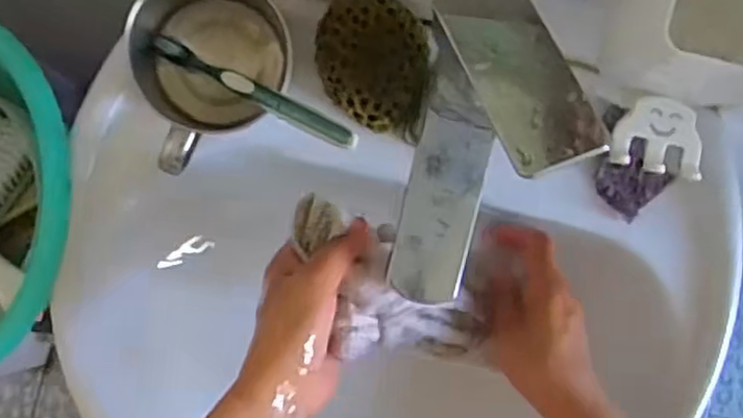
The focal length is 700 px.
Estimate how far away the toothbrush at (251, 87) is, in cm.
42.8
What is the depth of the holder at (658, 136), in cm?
34.8
